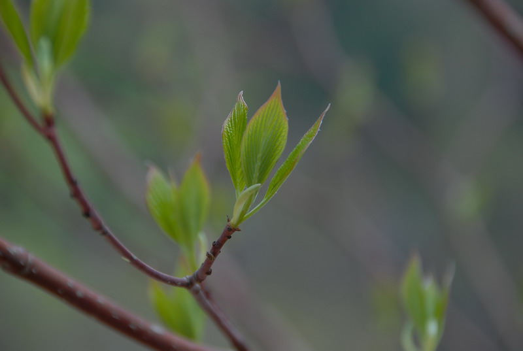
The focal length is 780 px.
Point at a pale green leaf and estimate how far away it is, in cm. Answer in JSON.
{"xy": [235, 141], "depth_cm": 23.1}
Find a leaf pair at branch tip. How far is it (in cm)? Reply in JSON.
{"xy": [260, 150], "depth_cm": 23.2}
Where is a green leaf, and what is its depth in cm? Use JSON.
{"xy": [290, 162], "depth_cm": 22.6}
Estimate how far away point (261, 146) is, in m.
0.232
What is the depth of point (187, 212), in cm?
28.7
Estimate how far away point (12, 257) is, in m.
0.258
